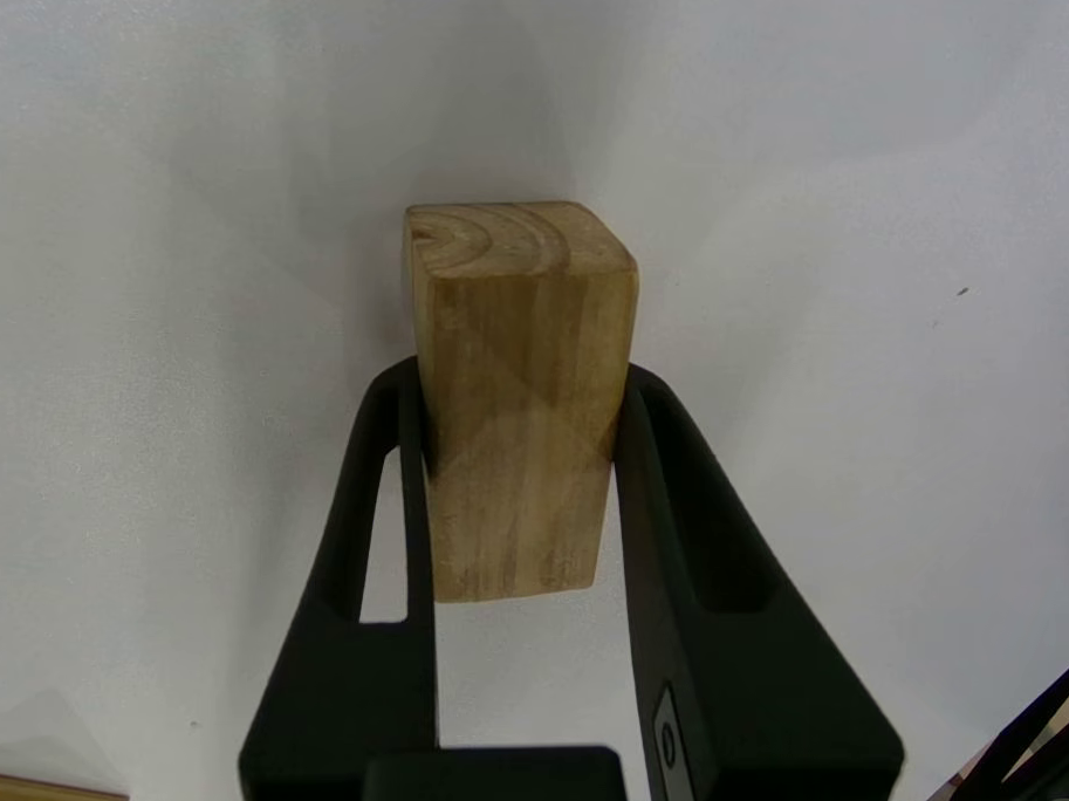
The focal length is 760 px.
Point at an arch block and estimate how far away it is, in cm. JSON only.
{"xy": [522, 396], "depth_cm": 10.2}
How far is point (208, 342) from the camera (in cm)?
13.0
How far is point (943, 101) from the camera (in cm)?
12.7
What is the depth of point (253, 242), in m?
0.12
